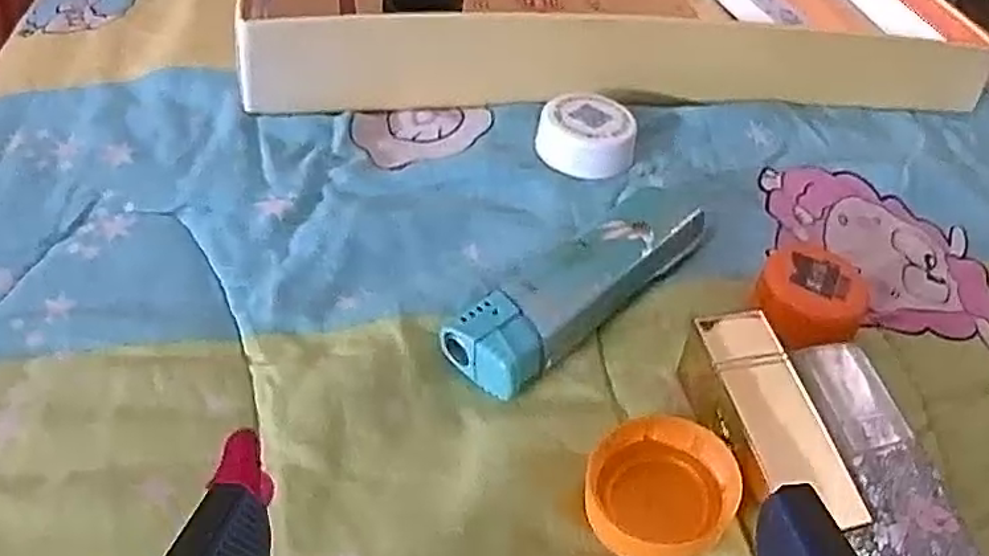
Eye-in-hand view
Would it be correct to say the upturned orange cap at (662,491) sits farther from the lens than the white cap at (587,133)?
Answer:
no
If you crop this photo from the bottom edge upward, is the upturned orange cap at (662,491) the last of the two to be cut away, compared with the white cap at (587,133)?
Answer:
no
